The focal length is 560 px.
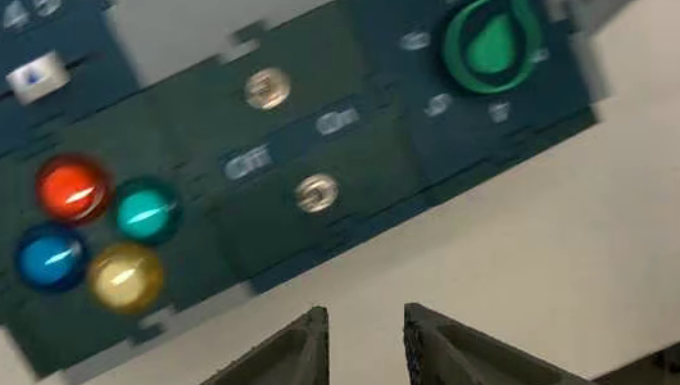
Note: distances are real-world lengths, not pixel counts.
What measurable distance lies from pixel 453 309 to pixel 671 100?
0.689ft

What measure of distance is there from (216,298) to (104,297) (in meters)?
0.050

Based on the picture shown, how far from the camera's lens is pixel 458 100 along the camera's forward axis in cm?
27.4

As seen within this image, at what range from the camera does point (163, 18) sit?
248 mm

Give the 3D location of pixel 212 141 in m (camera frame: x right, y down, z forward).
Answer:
(-0.059, -0.023, 0.256)

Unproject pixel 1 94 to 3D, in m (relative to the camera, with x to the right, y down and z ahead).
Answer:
(-0.146, -0.042, 0.239)

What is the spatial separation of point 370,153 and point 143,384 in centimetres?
21.5

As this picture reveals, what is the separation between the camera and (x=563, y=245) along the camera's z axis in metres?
0.389

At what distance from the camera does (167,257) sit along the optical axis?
0.258 m

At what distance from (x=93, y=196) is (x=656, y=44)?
0.368 m

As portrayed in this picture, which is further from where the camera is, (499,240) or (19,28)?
(499,240)

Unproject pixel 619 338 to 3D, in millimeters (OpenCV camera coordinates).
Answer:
(206, 108, 405)

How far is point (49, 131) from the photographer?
24.4 centimetres

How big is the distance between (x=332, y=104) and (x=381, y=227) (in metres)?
0.064

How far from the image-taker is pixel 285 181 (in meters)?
0.264

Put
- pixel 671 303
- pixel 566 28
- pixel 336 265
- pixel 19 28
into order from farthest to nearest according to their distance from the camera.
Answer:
pixel 671 303
pixel 336 265
pixel 566 28
pixel 19 28

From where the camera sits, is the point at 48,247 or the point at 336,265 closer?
the point at 48,247

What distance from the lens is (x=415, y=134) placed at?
27.2 centimetres

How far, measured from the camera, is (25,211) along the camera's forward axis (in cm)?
24.5

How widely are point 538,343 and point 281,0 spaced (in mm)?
292

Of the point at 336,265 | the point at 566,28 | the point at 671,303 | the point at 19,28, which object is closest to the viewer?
the point at 19,28

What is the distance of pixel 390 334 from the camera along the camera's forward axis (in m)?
0.373

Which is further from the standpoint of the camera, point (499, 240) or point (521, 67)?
point (499, 240)
